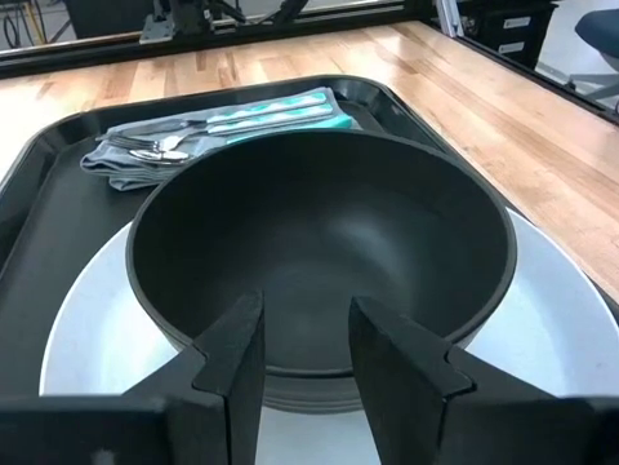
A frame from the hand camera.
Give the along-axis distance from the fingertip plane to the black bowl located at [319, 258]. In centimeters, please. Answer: The black bowl located at [319, 258]: 12.3 cm.
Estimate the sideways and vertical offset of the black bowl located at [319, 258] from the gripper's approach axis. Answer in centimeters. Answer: Shift 1.8 cm right and 3.8 cm down.
